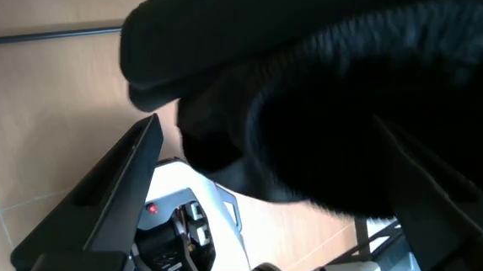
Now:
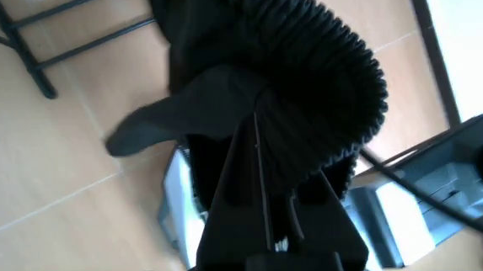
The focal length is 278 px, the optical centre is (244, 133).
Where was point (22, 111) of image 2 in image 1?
out of view
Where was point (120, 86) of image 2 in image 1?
[25, 100]
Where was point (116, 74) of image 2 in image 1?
[22, 84]
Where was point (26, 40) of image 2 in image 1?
out of view
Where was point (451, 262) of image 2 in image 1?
out of view
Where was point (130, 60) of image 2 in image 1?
[46, 71]
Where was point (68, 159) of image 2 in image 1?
out of view
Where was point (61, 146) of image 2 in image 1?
out of view
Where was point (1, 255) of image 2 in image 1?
out of view
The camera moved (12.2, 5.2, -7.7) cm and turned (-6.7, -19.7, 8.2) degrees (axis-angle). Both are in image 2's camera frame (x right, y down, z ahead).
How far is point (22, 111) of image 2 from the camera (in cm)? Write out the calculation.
Match in image 1: out of view, so can't triangulate
Depth ≈ 105.3 cm
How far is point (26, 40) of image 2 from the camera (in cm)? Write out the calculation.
Match in image 1: out of view, so can't triangulate
Depth ≈ 103.5 cm
